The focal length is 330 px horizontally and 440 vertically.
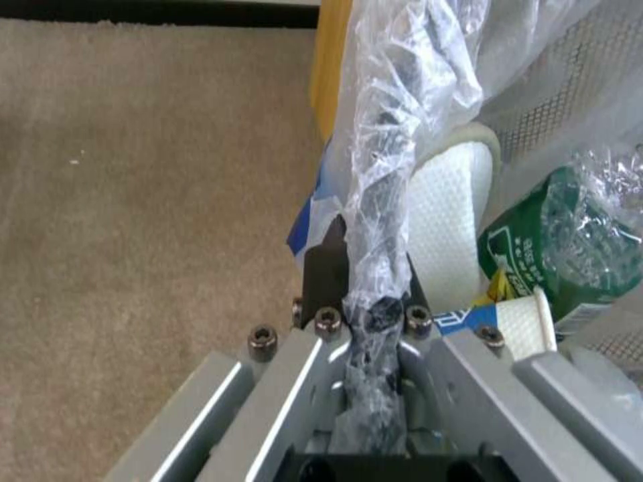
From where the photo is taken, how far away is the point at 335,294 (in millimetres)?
118

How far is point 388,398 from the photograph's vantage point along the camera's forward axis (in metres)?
0.102

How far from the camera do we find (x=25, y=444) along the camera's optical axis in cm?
37.7

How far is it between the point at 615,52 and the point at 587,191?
60 millimetres

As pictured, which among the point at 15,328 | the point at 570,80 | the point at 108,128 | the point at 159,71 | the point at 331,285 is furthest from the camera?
the point at 159,71

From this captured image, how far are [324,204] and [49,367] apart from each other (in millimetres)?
449

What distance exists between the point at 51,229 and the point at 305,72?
591 mm

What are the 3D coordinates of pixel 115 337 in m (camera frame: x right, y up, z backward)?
(-0.285, -0.097, -0.449)

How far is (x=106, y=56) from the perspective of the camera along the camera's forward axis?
0.712m

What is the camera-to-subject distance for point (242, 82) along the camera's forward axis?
0.764 meters

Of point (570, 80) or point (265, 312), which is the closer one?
point (570, 80)

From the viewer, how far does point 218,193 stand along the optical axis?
60.0 centimetres

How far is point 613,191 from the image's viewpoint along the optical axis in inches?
7.88

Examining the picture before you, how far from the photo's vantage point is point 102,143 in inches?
23.58

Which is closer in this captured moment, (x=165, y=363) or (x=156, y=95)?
(x=165, y=363)

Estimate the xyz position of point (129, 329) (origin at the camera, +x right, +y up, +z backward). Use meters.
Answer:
(-0.270, -0.090, -0.458)

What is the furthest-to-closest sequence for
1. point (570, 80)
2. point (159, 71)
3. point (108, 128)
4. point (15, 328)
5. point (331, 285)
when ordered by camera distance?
1. point (159, 71)
2. point (108, 128)
3. point (15, 328)
4. point (570, 80)
5. point (331, 285)

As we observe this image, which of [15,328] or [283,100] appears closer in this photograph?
[15,328]

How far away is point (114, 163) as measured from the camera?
58.4cm

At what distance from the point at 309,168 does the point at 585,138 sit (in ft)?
1.678

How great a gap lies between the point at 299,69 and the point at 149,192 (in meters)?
0.448

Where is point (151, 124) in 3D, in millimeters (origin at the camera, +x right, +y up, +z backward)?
(-338, 177, -644)

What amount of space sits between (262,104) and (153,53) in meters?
0.273
